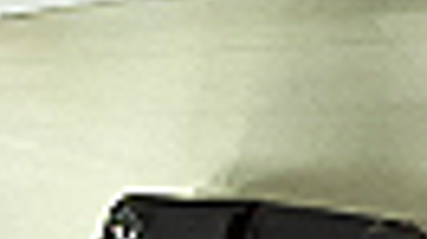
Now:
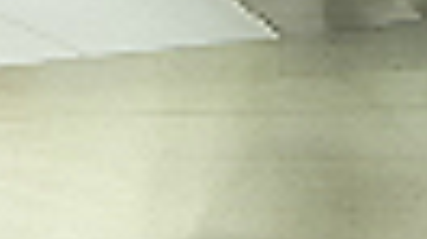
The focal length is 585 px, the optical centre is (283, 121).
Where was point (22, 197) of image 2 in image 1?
[64, 133]
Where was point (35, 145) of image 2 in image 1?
[75, 85]
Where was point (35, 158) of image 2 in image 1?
[76, 97]
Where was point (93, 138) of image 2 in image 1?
[133, 77]
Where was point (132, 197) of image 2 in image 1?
[173, 128]
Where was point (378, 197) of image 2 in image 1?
[407, 117]
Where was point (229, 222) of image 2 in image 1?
[267, 146]
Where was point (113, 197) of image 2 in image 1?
[154, 128]
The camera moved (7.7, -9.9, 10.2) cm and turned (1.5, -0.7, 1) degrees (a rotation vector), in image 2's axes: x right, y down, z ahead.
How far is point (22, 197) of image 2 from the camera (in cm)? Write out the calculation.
Same point in image 1: (64, 133)
Lens distortion: small
With the camera's turn undone = (64, 133) rotated by (-1.5, 0.7, -1) degrees = (72, 152)
Parallax in x = 72 − 22 = 50 px
Pixels from centre = 72 − 283 = -211 px
Depth = (focal length × move right − pixels from centre × move ahead) / parallax = (585 × 7.7 − (-211) × 10.2) / 50 = (4504.5 − (-2152.2)) / 50 = 6656.7 / 50 = 133.1 cm
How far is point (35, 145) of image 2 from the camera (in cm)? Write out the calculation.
Same point in image 1: (75, 85)
Lens distortion: small
With the camera's turn undone = (75, 85) rotated by (-1.5, 0.7, -1) degrees = (83, 104)
Parallax in x = 83 − 35 = 48 px
Pixels from centre = 83 − 283 = -200 px
Depth = (focal length × move right − pixels from centre × move ahead) / parallax = (585 × 7.7 − (-200) × 10.2) / 48 = (4504.5 − (-2040)) / 48 = 6544.5 / 48 = 136.3 cm
